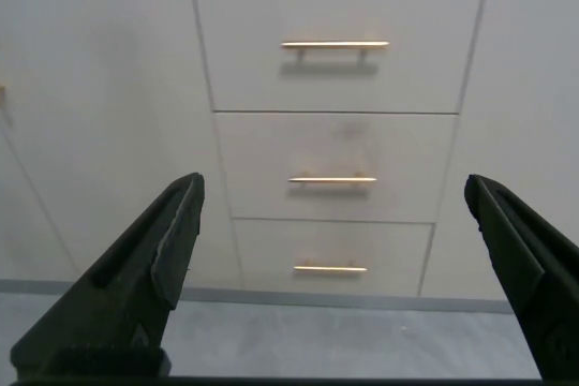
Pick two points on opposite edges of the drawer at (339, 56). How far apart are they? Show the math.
Actual span ≈ 38.5 cm
Opposite edges: (206, 56), (466, 56)
Span in the image = 466 - 206 = 260 px
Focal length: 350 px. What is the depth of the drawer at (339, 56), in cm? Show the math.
Distance from the camera = focal length × actual span / span in the image = 350 × 38.5 / 260 = 51.8 cm
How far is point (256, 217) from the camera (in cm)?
69.0
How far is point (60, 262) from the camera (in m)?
0.832
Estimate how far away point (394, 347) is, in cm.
79.0
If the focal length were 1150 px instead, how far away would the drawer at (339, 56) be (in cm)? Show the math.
Distance from the camera = focal length × actual span / span in the image = 1150 × 38.5 / 260 = 170.3 cm
